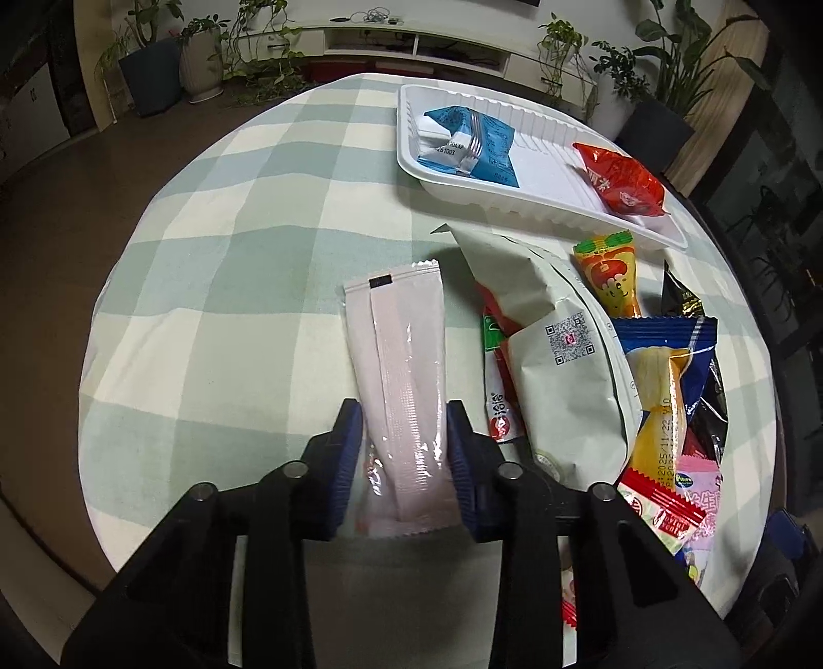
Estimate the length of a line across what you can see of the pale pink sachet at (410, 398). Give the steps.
True size ≈ 3.6 cm
Endpoints: (360, 402), (445, 396)
Size in the image = √((445 − 360)² + (402 − 396)²) = 85 px
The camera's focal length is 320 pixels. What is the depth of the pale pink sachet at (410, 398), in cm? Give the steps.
Depth = focal length × true size ÷ size in the image = 320 × 3.6 ÷ 85 = 13.6 cm
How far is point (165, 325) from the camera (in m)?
0.136
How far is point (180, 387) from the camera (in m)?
0.123
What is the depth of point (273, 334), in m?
0.142
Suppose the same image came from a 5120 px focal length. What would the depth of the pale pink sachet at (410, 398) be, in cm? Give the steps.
Depth = focal length × true size ÷ size in the image = 5120 × 3.6 ÷ 85 = 216.8 cm
